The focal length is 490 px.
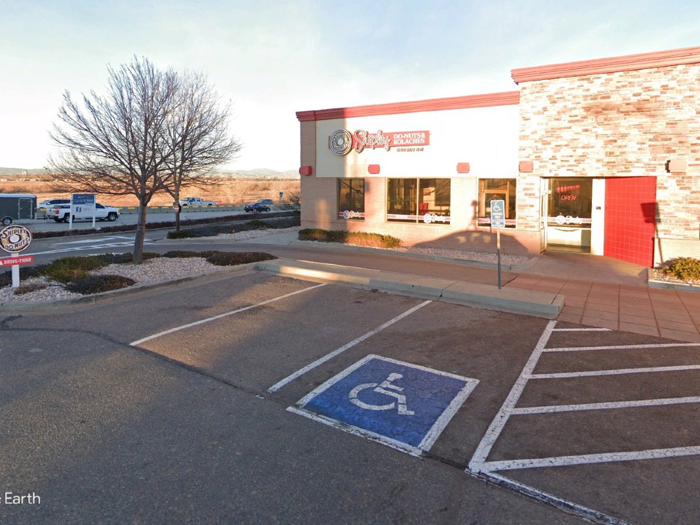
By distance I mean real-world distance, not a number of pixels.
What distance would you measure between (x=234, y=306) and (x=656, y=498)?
26.6ft

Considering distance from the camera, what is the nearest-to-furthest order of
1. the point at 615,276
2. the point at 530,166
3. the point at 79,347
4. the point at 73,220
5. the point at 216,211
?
the point at 79,347 → the point at 615,276 → the point at 530,166 → the point at 73,220 → the point at 216,211

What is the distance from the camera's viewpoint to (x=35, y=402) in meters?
5.73

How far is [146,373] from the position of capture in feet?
22.0

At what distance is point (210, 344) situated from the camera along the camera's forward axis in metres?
8.03

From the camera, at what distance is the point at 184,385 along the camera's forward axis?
20.8ft

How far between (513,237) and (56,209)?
112 feet

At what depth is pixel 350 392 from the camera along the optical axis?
6.24 m

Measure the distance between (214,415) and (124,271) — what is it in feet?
30.7

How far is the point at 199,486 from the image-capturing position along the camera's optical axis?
417 centimetres

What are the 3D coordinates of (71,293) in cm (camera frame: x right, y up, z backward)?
(-609, -68, -1068)

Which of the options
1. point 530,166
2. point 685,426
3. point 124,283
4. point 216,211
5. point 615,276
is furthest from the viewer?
point 216,211

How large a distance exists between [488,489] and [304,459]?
1.67 m

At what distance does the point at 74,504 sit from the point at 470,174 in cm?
1762

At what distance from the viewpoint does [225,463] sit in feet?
14.9

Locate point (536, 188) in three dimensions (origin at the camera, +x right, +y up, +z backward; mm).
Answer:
(6704, 2649, -17901)

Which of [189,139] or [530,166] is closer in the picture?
[189,139]

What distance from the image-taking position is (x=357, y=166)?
72.0 ft

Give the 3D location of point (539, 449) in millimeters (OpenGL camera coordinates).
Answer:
(1880, -1854, -4952)

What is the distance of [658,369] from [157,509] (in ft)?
22.6

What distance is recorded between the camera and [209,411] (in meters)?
5.63

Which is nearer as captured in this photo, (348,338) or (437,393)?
(437,393)

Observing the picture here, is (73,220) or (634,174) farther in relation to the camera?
(73,220)
